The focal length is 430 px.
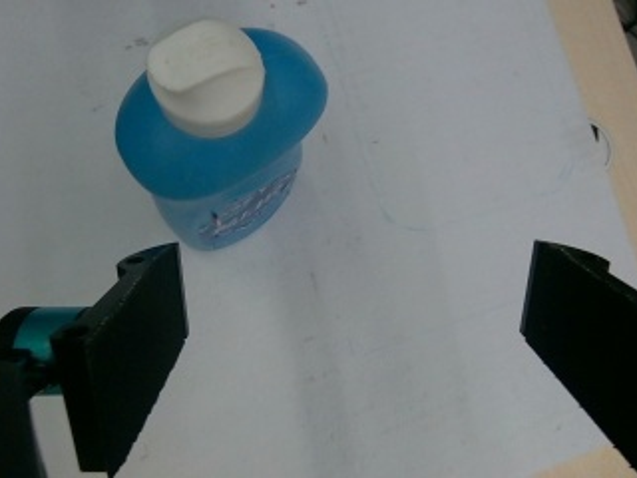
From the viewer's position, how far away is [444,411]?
314 mm

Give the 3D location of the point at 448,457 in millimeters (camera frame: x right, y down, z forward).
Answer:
(93, 156, 310)

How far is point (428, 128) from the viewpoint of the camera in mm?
342

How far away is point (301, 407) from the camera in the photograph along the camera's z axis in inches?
11.69

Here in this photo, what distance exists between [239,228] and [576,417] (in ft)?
0.95

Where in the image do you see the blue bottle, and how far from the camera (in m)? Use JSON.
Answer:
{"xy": [221, 148], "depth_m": 0.139}

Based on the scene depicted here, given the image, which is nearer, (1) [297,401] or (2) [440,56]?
(1) [297,401]

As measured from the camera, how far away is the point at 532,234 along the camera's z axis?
34.6 cm

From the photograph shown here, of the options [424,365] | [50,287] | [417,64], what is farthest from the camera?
[417,64]

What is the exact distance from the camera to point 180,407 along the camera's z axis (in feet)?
0.93

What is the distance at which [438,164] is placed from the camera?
340 millimetres

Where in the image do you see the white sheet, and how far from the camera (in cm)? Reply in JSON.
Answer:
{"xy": [405, 249], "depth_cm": 32.6}

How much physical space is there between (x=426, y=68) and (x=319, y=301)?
0.20m

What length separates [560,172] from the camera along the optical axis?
358 millimetres

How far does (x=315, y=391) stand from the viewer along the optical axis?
300 mm

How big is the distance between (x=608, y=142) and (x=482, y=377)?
0.23m

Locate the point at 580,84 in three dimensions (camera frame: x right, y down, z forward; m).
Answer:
(0.228, -0.135, 0.381)

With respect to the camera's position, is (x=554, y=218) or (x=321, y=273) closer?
(x=321, y=273)

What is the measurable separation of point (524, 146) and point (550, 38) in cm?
10.3
